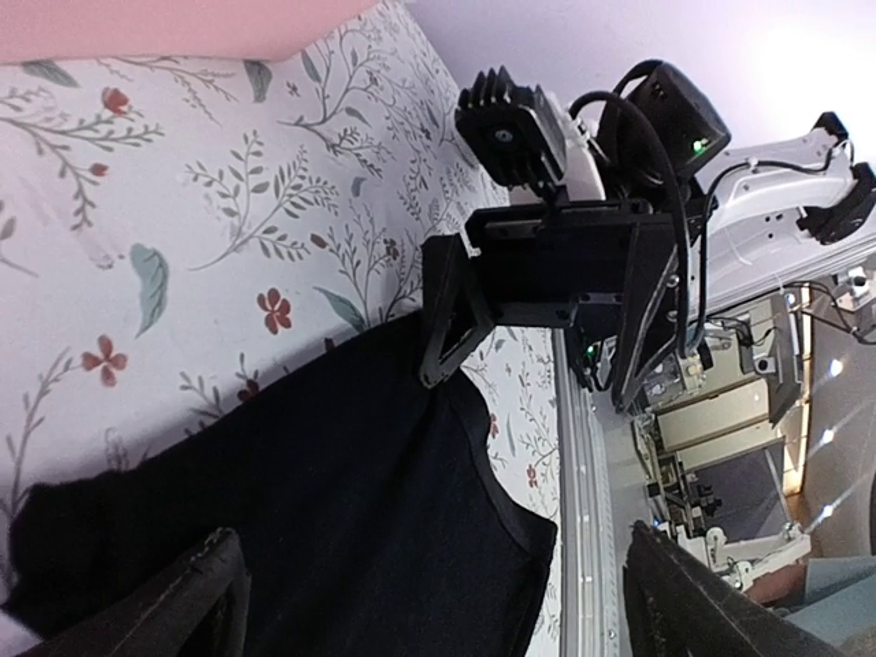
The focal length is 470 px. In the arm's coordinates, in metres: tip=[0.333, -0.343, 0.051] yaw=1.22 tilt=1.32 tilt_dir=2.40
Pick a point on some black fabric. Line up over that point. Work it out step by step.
Black fabric: at (388, 544)
Going straight down, the gripper lands at: (292, 566)
Gap right in the picture ≈ 0.044 m
Gap up in the picture ≈ 0.015 m
Picture right, in the arm's axes = (cos(yaw), sin(yaw)) = (cos(1.22), sin(1.22)) = (0.344, 0.939)
Picture up, in the arm's axes = (-sin(yaw), cos(yaw)) = (-0.939, 0.344)
Move = gap right × picture right + gap up × picture up = 0.044 × (0.344, 0.939) + 0.015 × (-0.939, 0.344) = (0.001, 0.046) m
Target = tip + move = (0.333, -0.343) + (0.001, 0.046) = (0.334, -0.297) m
Distance to move = √(0.001² + 0.046²) = 0.046 m
Lined up before the move (within 0.02 m)? 0.046 ≥ 0.02, so no
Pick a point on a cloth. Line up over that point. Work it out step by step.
Cloth: at (205, 40)
Going straight down, the gripper lands at: (292, 566)
Gap right in the picture ≈ -0.099 m
Gap up in the picture ≈ 0.157 m
Picture right, in the arm's axes = (cos(yaw), sin(yaw)) = (cos(1.22), sin(1.22)) = (0.344, 0.939)
Picture up, in the arm's axes = (-sin(yaw), cos(yaw)) = (-0.939, 0.344)
Move = gap right × picture right + gap up × picture up = -0.099 × (0.344, 0.939) + 0.157 × (-0.939, 0.344) = (-0.181, -0.039) m
Target = tip + move = (0.333, -0.343) + (-0.181, -0.039) = (0.152, -0.382) m
Distance to move = √((-0.181)² + (-0.039)²) = 0.185 m
Lined up before the move (within 0.02 m)? 0.185 ≥ 0.02, so no
